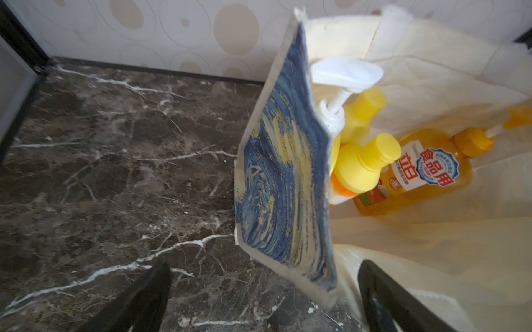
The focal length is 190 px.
Tell the distance of the fingers tips to the yellow cap at (472, 141). [cm] Round it.
=> It measures 32 cm.
